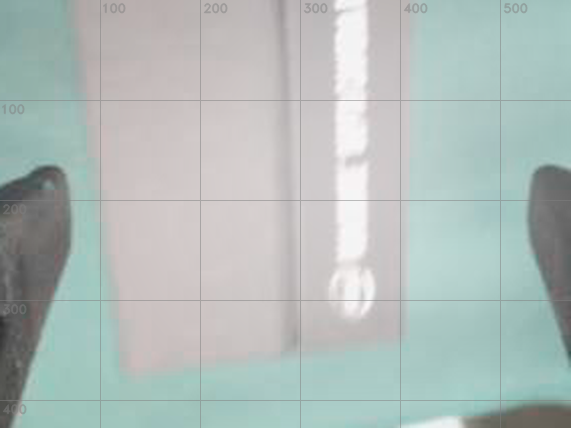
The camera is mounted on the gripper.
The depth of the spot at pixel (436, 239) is 34.1 cm.
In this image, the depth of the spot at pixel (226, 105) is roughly 19.8 cm.
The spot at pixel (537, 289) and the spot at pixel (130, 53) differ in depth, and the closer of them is the spot at pixel (130, 53).
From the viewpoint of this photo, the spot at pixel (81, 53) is 18.8 cm away.
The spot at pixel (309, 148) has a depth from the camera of 20.5 cm.
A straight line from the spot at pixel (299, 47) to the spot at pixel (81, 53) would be 3.3 cm long.
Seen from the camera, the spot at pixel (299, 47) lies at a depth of 19.3 cm.
